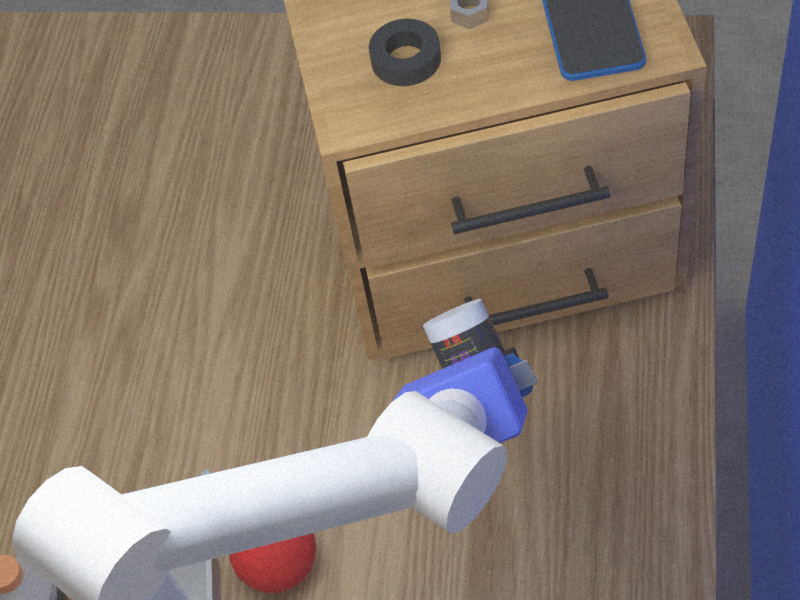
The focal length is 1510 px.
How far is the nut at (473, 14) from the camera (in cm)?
130.0
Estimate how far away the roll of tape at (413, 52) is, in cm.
129.7
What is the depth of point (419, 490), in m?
0.911
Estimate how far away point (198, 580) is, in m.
1.407
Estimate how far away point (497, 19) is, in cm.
132.3
